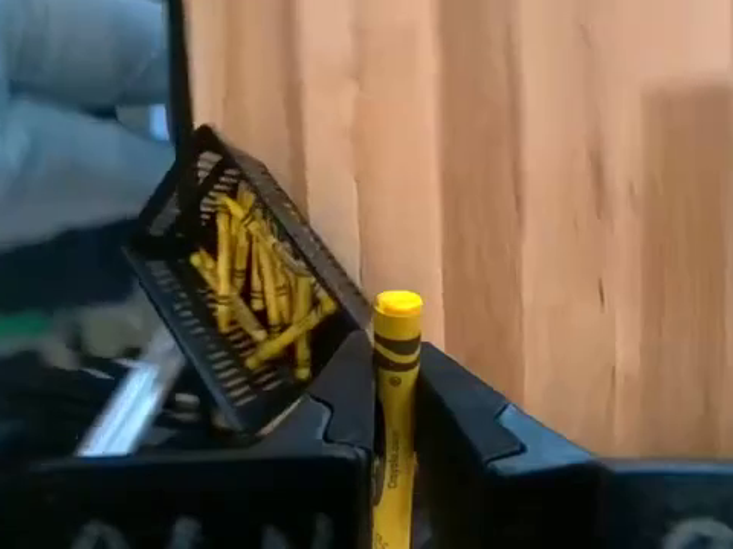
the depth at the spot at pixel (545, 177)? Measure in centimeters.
25.1 cm

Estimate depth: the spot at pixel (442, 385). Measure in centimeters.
8.2 cm

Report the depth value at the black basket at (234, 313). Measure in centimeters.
33.1 cm

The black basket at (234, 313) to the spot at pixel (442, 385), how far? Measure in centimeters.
26.9 cm

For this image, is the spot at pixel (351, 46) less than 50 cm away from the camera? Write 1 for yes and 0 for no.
1

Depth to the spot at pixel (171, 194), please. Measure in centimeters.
30.6 cm

